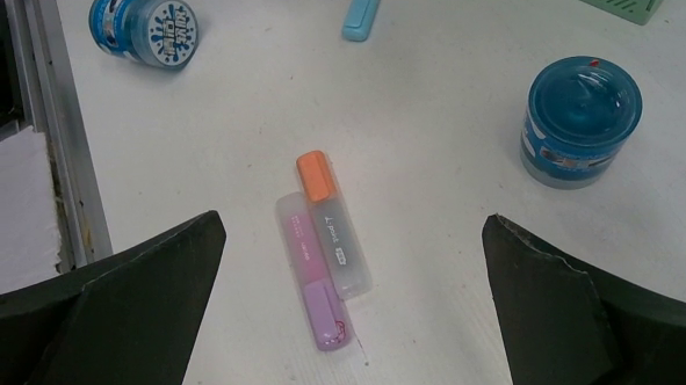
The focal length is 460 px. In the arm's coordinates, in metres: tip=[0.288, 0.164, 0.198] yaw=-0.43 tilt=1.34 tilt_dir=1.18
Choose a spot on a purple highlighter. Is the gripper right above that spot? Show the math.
Purple highlighter: at (329, 319)
Spot straight below the gripper: (409, 312)
Offset right in the image ≈ -0.052 m
Offset up in the image ≈ -0.006 m
Image right, in the arm's axes = (cos(yaw), sin(yaw)) = (cos(-0.43), sin(-0.43)) = (0.909, -0.417)
Image up, in the arm's axes = (-sin(yaw), cos(yaw)) = (0.417, 0.909)
Move = offset right × image right + offset up × image up = -0.052 × (0.909, -0.417) + (-0.006) × (0.417, 0.909) = (-0.050, 0.016) m
Target = tip + move = (0.288, 0.164) + (-0.050, 0.016) = (0.238, 0.180) m
Distance to move = √((-0.050)² + 0.016²) = 0.052 m
Lined up (within 0.02 m)? 0.052 ≥ 0.02, so no
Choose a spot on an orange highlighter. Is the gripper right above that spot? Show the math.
Orange highlighter: at (339, 242)
Spot straight below the gripper: (409, 312)
Offset right in the image ≈ -0.048 m
Offset up in the image ≈ 0.047 m
Image right, in the arm's axes = (cos(yaw), sin(yaw)) = (cos(-0.43), sin(-0.43)) = (0.909, -0.417)
Image up, in the arm's axes = (-sin(yaw), cos(yaw)) = (0.417, 0.909)
Move = offset right × image right + offset up × image up = -0.048 × (0.909, -0.417) + 0.047 × (0.417, 0.909) = (-0.024, 0.063) m
Target = tip + move = (0.288, 0.164) + (-0.024, 0.063) = (0.264, 0.227) m
Distance to move = √((-0.024)² + 0.063²) = 0.067 m
Lined up (within 0.02 m)? 0.067 ≥ 0.02, so no
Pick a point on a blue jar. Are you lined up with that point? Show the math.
Blue jar: at (584, 109)
Spot straight below the gripper: (409, 312)
Offset right in the image ≈ 0.116 m
Offset up in the image ≈ 0.103 m
Image right, in the arm's axes = (cos(yaw), sin(yaw)) = (cos(-0.43), sin(-0.43)) = (0.909, -0.417)
Image up, in the arm's axes = (-sin(yaw), cos(yaw)) = (0.417, 0.909)
Move = offset right × image right + offset up × image up = 0.116 × (0.909, -0.417) + 0.103 × (0.417, 0.909) = (0.148, 0.045) m
Target = tip + move = (0.288, 0.164) + (0.148, 0.045) = (0.436, 0.209) m
Distance to move = √(0.148² + 0.045²) = 0.155 m
Lined up (within 0.02 m)? 0.155 ≥ 0.02, so no
